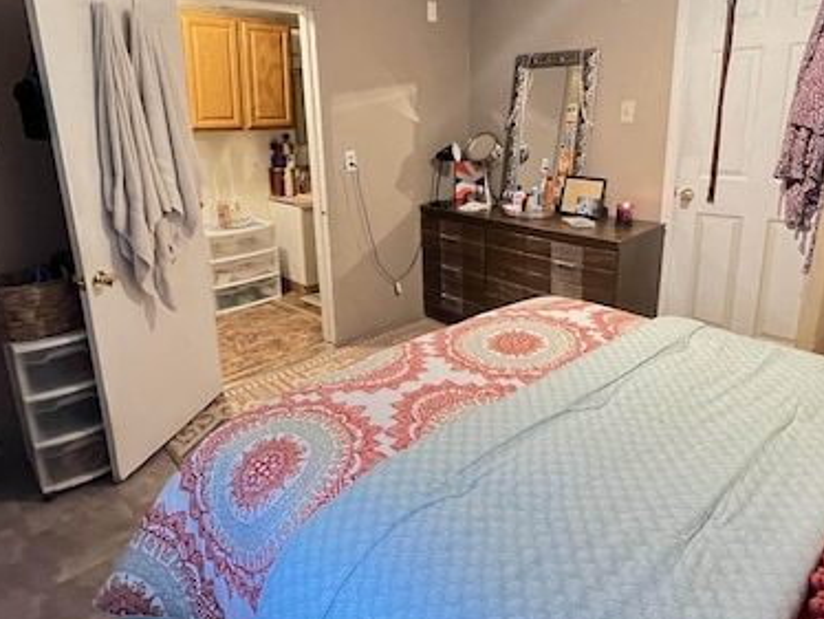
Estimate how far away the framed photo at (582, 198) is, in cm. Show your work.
Endpoints: (559, 198), (605, 198)
Actual size ≈ 25.9 cm
Apparent size = 605 - 559 = 46 px
Focal length ≈ 580 px
Distance = focal length * actual size / apparent size = 580 * 25.9 / 46 = 326.6 cm
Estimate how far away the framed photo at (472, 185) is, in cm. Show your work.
Endpoints: (471, 161), (471, 209)
Actual size ≈ 30.1 cm
Apparent size = 209 - 161 = 48 px
Distance = focal length * actual size / apparent size = 580 * 30.1 / 48 = 363.7 cm
